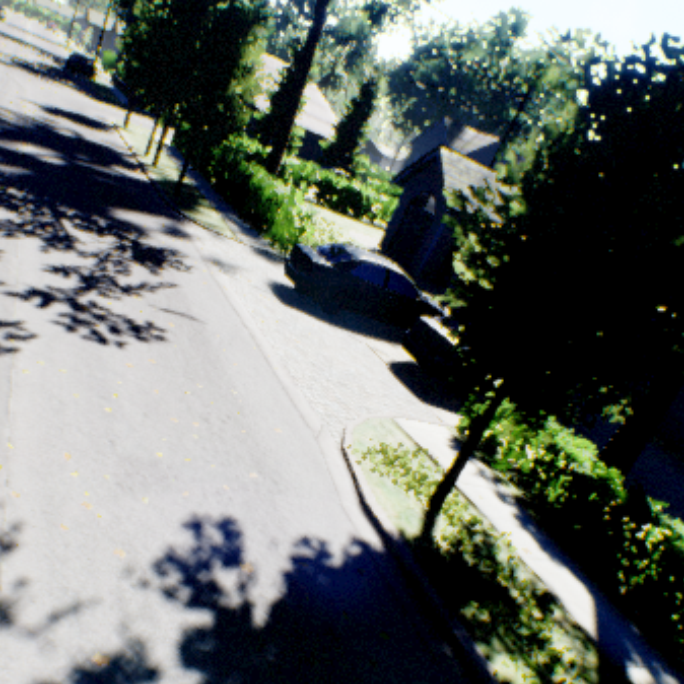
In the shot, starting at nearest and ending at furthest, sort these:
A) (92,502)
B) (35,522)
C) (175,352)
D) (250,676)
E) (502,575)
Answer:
(250,676)
(35,522)
(92,502)
(502,575)
(175,352)

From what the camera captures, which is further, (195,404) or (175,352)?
(175,352)

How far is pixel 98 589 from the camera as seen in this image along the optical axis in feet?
16.8

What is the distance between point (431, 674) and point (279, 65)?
61597 mm

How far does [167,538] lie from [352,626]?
78.7 inches

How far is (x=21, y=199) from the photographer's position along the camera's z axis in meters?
14.6

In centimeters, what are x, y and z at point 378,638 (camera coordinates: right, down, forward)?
(34, 291, 618)

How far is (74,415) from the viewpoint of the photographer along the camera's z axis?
738 cm

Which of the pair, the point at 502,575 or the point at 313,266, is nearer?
the point at 502,575

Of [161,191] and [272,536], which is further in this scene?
[161,191]

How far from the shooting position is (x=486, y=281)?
27.1ft

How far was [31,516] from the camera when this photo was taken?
18.2 ft

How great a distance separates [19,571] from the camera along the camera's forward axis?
4.92 meters

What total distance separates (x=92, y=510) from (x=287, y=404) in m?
4.65

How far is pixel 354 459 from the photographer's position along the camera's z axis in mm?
9367

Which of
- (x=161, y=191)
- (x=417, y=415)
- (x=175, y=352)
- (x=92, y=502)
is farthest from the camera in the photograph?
(x=161, y=191)

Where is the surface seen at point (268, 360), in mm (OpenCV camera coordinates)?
(-1380, 371, 11807)

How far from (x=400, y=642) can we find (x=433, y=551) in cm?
180

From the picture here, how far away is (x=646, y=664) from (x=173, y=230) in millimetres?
14978

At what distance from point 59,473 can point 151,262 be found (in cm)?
876

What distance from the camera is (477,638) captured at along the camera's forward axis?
22.0 ft

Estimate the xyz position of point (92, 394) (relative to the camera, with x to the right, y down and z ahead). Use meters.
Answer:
(-3.20, 0.69, 7.98)

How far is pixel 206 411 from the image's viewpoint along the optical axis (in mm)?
8929
